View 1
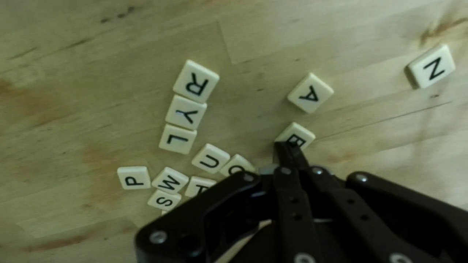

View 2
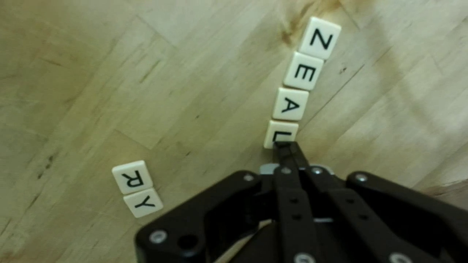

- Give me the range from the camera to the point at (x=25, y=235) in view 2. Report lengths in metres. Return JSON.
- {"estimate_m": 0.166}
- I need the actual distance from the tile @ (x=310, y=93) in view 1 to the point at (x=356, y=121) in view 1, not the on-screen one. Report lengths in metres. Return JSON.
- {"estimate_m": 0.040}
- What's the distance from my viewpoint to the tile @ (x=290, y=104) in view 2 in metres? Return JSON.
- {"estimate_m": 0.159}
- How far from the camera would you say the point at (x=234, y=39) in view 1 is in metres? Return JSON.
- {"estimate_m": 0.131}
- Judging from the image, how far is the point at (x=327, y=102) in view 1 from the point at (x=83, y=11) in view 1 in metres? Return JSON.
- {"estimate_m": 0.132}
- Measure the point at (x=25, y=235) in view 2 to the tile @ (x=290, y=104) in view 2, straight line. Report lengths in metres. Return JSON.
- {"estimate_m": 0.181}
